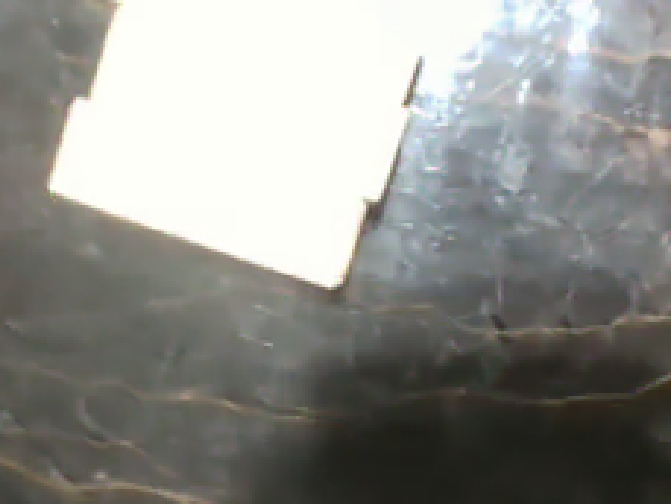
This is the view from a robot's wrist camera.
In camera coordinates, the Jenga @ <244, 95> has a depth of 13.4 inches.
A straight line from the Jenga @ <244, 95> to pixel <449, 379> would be 4.9 inches long.
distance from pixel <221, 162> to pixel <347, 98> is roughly 1.4 inches
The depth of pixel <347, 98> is 13.3 inches.
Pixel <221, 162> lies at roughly 13.4 inches from the camera.
